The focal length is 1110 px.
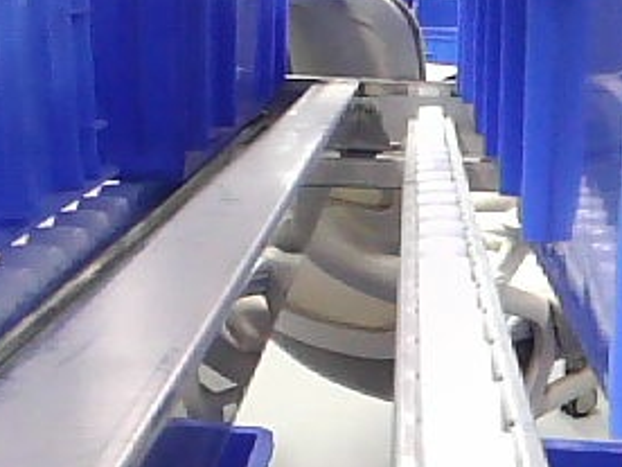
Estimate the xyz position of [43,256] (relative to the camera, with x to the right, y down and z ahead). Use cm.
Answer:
(-10.3, 0.9, 43.5)

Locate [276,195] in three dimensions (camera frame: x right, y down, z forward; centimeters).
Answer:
(-1.7, -1.9, 54.5)

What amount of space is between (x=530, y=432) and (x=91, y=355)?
0.130m

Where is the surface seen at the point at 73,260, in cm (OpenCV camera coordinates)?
(-9.3, 1.1, 44.0)

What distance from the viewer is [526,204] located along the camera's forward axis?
18.08 inches

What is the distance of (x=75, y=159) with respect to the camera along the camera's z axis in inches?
20.65

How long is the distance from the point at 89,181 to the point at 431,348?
22.9 cm

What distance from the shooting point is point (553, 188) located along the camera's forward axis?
40.6cm

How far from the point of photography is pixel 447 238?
1.836 feet

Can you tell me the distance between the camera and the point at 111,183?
0.575 m

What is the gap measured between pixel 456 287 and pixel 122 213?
16.0cm

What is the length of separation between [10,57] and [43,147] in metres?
0.055

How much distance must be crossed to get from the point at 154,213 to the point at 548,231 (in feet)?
0.634

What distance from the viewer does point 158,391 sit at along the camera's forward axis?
289 millimetres

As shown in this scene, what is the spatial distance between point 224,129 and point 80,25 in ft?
0.537

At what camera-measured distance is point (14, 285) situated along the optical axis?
0.398 metres

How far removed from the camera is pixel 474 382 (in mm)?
368

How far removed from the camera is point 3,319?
0.368 metres
